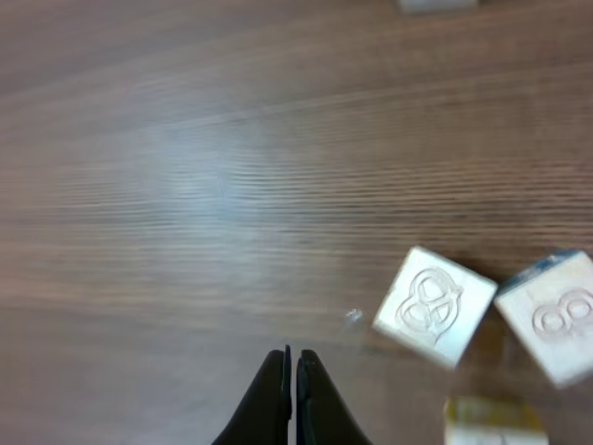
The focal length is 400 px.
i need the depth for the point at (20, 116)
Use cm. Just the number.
26.0
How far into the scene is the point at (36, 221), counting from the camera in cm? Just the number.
24.7
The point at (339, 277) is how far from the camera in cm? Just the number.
17.9
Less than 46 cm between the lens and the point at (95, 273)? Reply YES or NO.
YES
